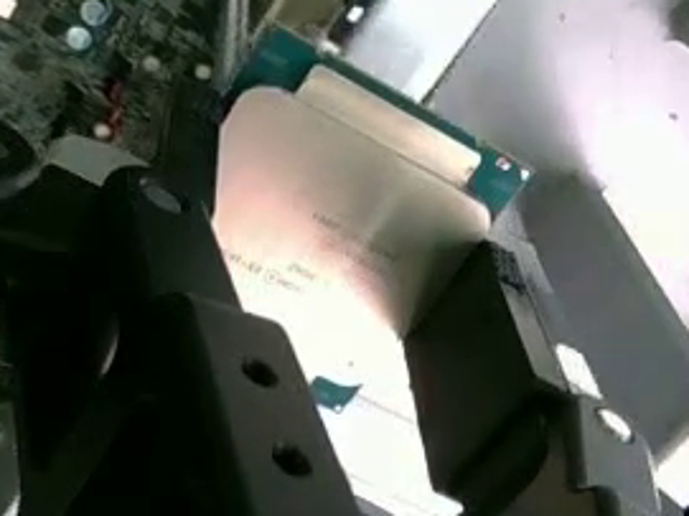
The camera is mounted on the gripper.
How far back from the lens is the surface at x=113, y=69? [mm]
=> Around 328 mm.
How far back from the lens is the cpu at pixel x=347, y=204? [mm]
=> Around 147 mm.
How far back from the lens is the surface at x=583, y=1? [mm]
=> Around 347 mm.
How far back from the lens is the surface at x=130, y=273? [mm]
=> Around 100 mm.
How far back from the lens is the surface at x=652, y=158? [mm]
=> Around 378 mm.
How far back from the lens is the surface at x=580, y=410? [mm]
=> Around 121 mm.
